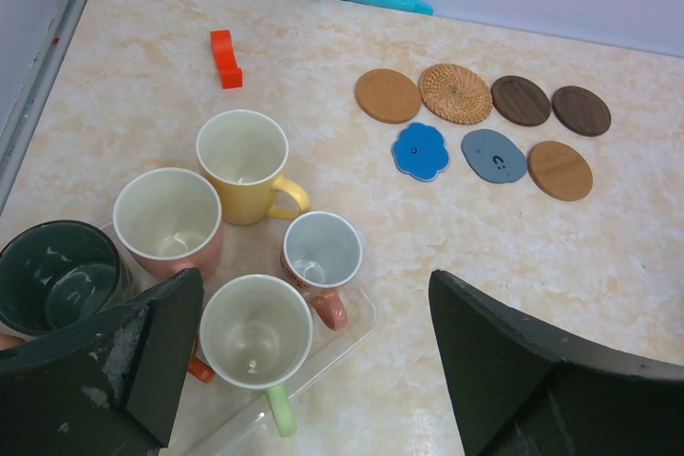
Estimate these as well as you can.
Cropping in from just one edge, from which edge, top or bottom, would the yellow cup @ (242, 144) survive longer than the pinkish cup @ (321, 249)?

bottom

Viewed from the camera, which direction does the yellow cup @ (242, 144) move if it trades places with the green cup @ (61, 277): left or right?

left

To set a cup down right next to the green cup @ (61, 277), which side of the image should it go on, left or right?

left

